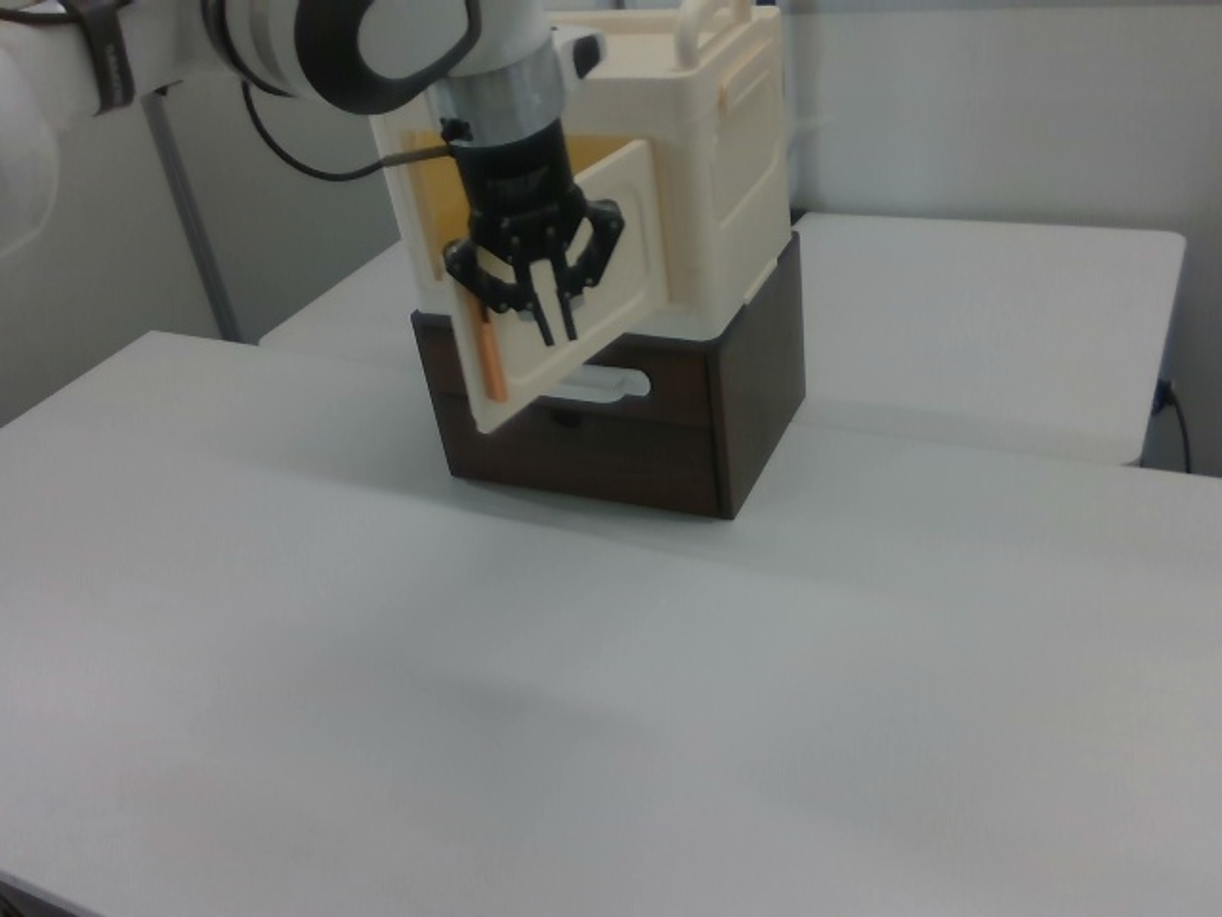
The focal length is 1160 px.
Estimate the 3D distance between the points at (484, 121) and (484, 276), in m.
0.135
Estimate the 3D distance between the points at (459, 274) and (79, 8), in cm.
28.8
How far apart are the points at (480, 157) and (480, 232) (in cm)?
6.5
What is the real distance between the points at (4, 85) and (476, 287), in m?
0.364
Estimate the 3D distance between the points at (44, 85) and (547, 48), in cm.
29.7
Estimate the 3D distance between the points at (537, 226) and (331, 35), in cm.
22.9
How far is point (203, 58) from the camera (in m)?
0.686
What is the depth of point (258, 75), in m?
0.679
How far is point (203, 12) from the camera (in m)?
0.670
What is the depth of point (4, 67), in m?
0.515
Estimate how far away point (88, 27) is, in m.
0.624
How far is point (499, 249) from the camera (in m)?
0.814
